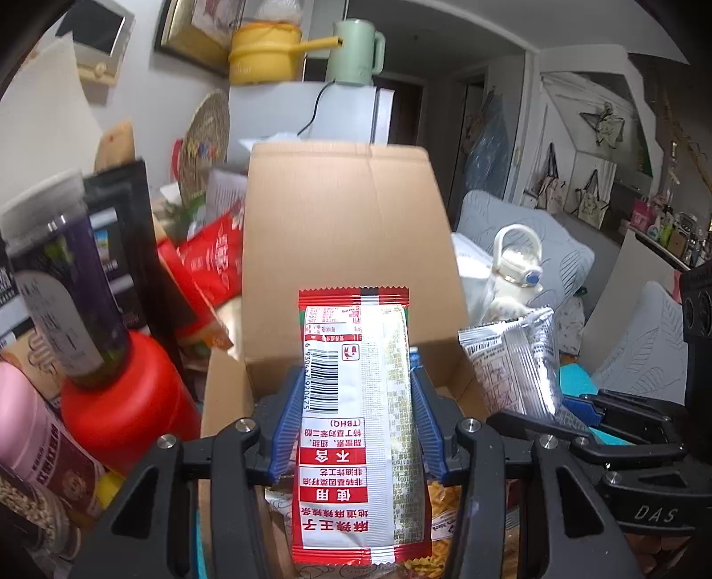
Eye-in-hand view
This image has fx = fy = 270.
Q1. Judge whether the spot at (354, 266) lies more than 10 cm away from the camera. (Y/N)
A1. Y

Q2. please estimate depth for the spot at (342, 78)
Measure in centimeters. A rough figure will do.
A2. 60

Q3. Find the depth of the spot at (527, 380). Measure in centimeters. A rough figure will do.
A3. 11

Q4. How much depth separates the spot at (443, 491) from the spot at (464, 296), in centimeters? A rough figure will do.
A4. 12

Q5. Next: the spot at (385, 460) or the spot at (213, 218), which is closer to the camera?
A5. spot at (385, 460)

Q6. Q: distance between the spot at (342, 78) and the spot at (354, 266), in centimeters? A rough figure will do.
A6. 70

